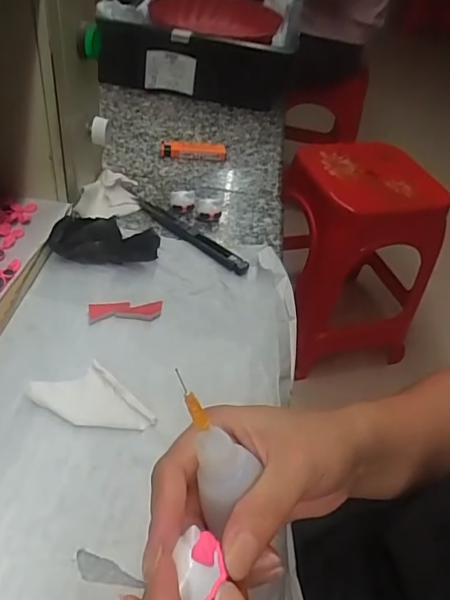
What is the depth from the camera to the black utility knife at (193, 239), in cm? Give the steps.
Edges: (138, 203), (247, 271)
Actual size parallel to the image plane ~ 12.3 cm
Apparent size = sqrt((247 - 138)**2 + (271 - 203)**2) = 128 px
Focal length ~ 490 px
Depth = focal length * actual size / apparent size = 490 * 12.3 / 128 = 47.1 cm
